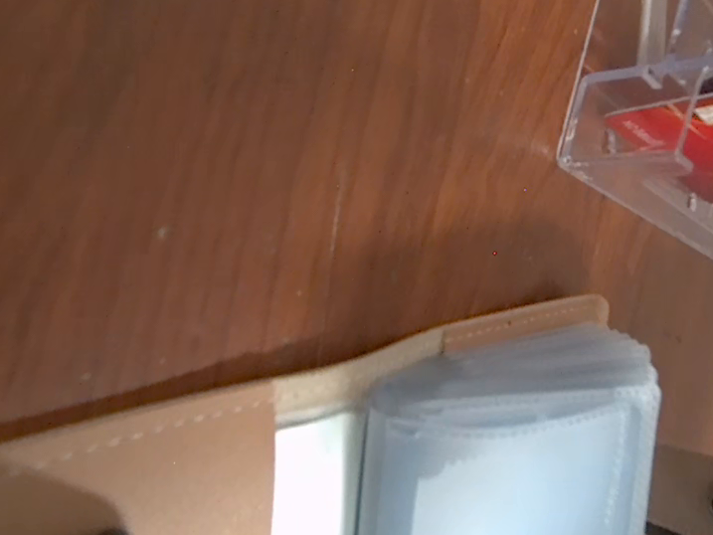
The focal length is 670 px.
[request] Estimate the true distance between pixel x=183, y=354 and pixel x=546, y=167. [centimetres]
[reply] 9.4
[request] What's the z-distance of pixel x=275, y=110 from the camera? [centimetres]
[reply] 11.1
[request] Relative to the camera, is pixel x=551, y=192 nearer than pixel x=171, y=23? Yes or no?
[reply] no
